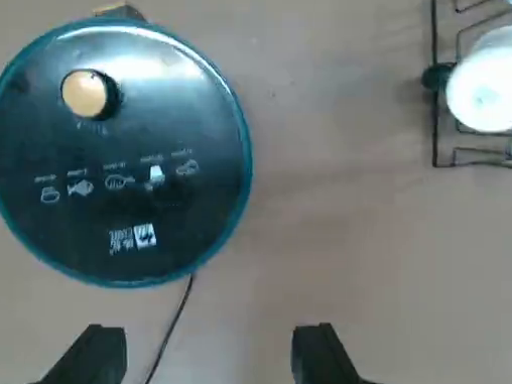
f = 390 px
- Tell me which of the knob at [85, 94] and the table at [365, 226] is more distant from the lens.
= table
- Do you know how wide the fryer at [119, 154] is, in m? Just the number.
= 0.208
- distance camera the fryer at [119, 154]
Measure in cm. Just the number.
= 29.7
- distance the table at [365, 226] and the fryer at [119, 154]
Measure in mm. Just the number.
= 404
